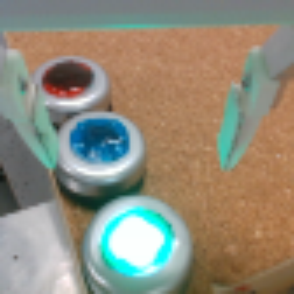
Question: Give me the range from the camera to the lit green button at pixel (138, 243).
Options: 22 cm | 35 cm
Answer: 22 cm

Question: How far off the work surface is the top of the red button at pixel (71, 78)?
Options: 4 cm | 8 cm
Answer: 4 cm

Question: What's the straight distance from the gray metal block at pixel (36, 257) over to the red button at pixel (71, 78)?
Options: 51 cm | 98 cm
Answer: 51 cm

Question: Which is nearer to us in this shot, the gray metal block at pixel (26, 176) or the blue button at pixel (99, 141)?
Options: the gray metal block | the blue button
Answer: the blue button

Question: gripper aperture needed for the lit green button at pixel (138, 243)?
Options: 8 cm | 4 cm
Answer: 4 cm

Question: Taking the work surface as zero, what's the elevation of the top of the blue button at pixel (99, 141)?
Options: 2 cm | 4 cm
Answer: 4 cm

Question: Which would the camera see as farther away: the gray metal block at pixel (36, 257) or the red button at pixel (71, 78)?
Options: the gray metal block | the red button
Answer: the gray metal block

